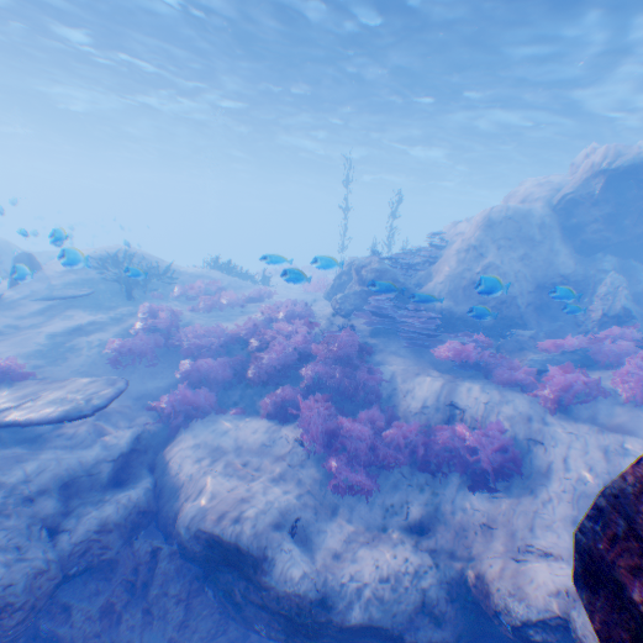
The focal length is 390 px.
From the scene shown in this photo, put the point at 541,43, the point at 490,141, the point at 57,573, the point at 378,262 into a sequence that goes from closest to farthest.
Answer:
the point at 57,573 → the point at 378,262 → the point at 541,43 → the point at 490,141

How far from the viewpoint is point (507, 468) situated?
785 centimetres

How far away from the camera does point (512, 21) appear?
14.6 meters

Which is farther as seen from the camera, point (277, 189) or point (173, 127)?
point (277, 189)

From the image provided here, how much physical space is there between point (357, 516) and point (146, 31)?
2159 cm

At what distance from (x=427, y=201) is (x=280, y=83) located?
3966cm

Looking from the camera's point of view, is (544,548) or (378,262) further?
(378,262)

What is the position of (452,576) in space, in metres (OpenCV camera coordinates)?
(2.17, 4.25, 6.34)

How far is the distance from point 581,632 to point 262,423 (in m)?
6.99

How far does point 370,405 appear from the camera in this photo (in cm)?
970

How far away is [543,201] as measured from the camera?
48.9 ft

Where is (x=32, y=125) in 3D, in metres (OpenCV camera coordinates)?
(-26.93, -18.20, 38.02)

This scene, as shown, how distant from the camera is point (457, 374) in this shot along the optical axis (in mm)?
10436

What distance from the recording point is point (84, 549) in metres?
6.42

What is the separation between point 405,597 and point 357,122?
27649 millimetres

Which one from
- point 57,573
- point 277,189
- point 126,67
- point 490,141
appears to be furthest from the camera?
point 277,189

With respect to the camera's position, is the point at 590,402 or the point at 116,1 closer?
the point at 590,402

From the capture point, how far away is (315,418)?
869 centimetres

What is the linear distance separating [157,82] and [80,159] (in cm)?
3850

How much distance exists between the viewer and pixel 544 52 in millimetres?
16325

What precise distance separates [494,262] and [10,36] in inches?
996

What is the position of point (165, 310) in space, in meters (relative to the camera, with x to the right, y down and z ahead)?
(-5.29, -0.34, 13.55)

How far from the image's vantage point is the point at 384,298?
12.0m
